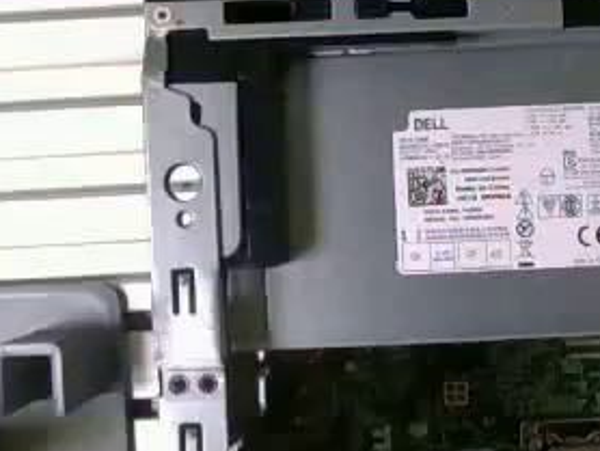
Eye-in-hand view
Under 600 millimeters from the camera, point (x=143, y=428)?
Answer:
Yes
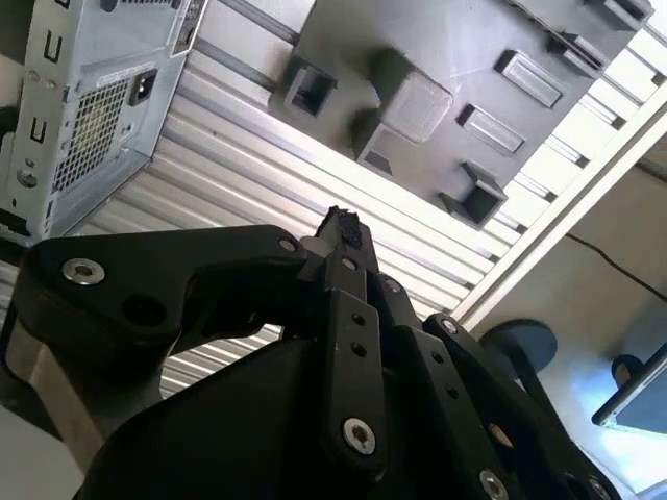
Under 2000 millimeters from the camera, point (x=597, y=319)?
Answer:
Yes
